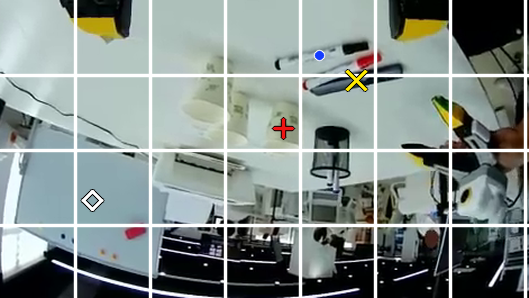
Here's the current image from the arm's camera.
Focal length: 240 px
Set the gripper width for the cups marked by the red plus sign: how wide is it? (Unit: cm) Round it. approx. 6 cm
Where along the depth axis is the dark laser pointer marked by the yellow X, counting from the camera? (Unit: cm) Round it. approx. 32 cm
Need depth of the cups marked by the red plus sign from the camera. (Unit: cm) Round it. approx. 41 cm
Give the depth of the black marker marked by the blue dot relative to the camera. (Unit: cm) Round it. approx. 29 cm
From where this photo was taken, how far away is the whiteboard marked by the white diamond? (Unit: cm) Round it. approx. 96 cm
